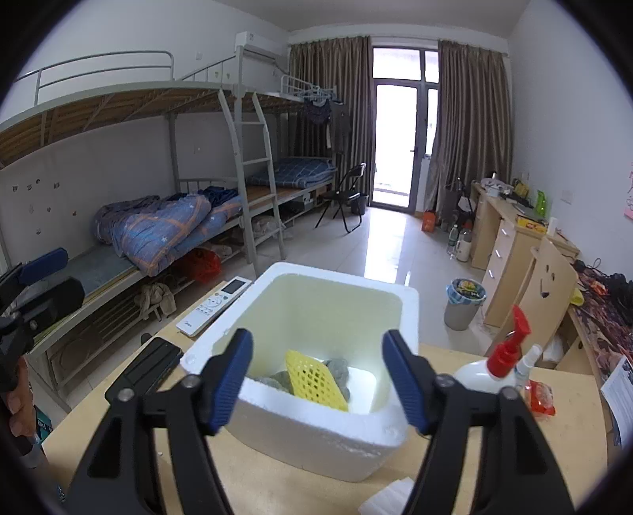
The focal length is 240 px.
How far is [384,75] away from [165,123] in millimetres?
2942

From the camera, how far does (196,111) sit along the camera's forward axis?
194.4 centimetres

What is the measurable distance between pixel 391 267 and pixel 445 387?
6.822ft

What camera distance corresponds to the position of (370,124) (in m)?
2.93

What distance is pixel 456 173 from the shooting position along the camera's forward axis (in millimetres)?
2624

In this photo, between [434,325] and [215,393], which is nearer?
[215,393]

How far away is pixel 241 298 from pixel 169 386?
0.718 feet

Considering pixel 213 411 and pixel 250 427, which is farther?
pixel 250 427

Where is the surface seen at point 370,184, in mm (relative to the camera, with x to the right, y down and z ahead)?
(796, -1260, 3382)

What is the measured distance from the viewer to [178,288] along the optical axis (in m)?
1.53

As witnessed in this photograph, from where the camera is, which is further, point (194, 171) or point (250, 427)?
point (194, 171)

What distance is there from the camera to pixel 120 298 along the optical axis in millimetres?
1332

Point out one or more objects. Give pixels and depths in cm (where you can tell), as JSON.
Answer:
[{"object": "yellow mesh sponge", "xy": [312, 378]}, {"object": "red-capped pump bottle", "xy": [496, 365], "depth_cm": 15.7}, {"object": "wooden table", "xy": [529, 433]}, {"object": "white foam box", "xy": [316, 432], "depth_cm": 12.8}, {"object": "red packet", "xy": [540, 396]}, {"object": "grey cloth", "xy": [338, 367], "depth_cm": 30.7}]

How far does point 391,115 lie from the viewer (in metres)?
2.85

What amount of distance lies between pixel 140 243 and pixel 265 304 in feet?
3.87

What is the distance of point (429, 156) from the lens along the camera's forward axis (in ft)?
9.43

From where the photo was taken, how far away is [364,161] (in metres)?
3.23

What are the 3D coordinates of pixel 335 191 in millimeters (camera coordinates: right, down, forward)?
(232, -999, 2981)
